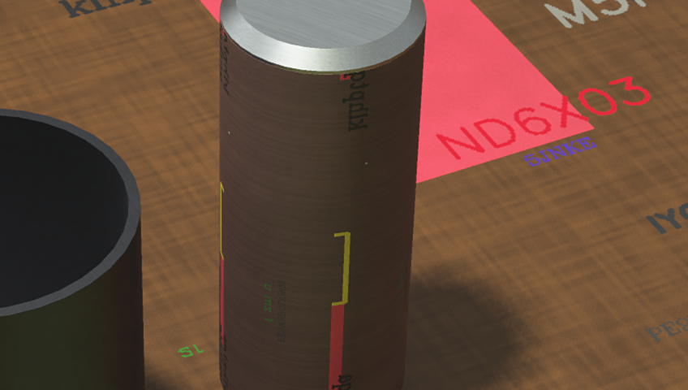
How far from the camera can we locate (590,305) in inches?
30.27

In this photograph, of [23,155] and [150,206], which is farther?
[150,206]

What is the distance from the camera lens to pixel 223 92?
2.174ft

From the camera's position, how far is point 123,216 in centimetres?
65.9

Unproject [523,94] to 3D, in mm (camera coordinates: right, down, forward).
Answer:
(60, -33, 851)

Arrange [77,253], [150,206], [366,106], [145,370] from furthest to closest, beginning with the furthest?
1. [150,206]
2. [145,370]
3. [77,253]
4. [366,106]

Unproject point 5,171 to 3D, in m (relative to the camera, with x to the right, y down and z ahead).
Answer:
(-0.090, -0.006, 0.682)

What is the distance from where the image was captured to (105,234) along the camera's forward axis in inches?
26.63

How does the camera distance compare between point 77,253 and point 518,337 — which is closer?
point 77,253

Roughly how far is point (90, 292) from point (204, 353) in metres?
0.13

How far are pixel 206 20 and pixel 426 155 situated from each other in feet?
0.34

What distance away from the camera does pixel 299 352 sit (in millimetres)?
695

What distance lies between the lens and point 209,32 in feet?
2.86

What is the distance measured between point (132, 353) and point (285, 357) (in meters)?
0.06

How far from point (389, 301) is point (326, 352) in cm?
2.2

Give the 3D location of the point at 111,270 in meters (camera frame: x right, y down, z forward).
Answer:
(-0.057, 0.019, 0.625)

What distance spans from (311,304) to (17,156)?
87mm

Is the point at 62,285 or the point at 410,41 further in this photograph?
the point at 62,285

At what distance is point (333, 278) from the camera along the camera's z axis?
0.68m

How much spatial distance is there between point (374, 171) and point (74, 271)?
9.2 cm

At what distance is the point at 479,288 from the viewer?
0.77 meters

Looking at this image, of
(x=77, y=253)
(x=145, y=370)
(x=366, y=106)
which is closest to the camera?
(x=366, y=106)

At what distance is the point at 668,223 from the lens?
800 mm
